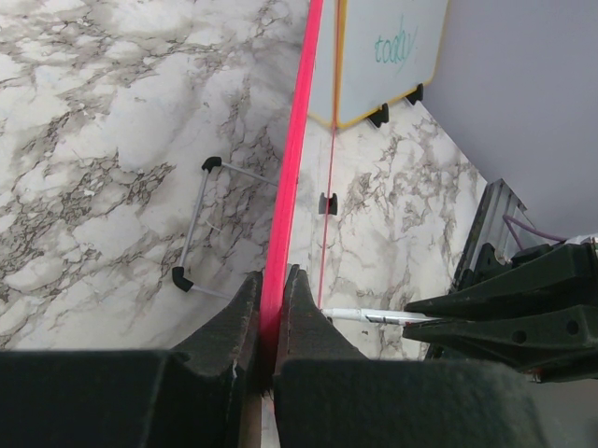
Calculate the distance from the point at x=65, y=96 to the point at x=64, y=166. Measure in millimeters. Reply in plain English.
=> The vector from the point at x=65, y=96 to the point at x=64, y=166 has a length of 76 millimeters.
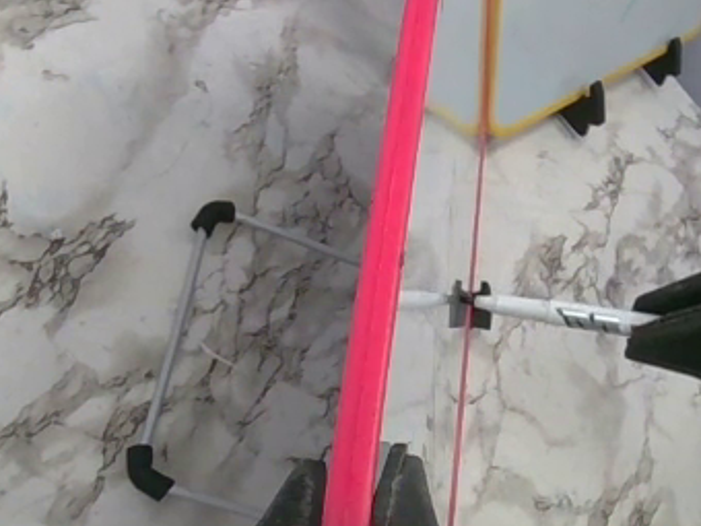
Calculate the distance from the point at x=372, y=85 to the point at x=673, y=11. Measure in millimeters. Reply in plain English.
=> The vector from the point at x=372, y=85 to the point at x=673, y=11 has a length of 317 millimeters.
